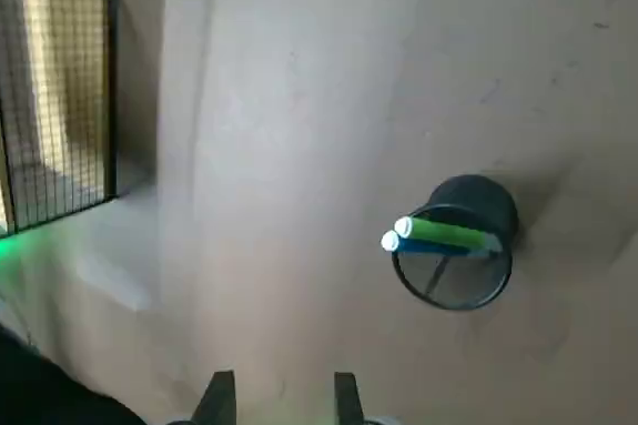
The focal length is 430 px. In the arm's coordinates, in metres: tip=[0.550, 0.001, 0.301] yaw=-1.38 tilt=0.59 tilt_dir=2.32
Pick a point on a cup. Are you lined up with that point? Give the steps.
Cup: at (485, 205)
Where the gripper would land: (441, 207)
Offset right in the image ≈ 0.029 m
Offset up in the image ≈ -0.002 m
Image right, in the arm's axes = (cos(yaw), sin(yaw)) = (cos(-1.38), sin(-1.38)) = (0.190, -0.982)
Image up, in the arm's axes = (-sin(yaw), cos(yaw)) = (0.982, 0.190)
Move = offset right × image right + offset up × image up = 0.029 × (0.190, -0.982) + (-0.002) × (0.982, 0.190) = (0.004, -0.029) m
New position = tip + move = (0.550, 0.001) + (0.004, -0.029) = (0.554, -0.028) m
Length of the move = √(0.004² + (-0.029)²) = 0.029 m
Lined up (within 0.02 m)? 0.029 ≥ 0.02, so no
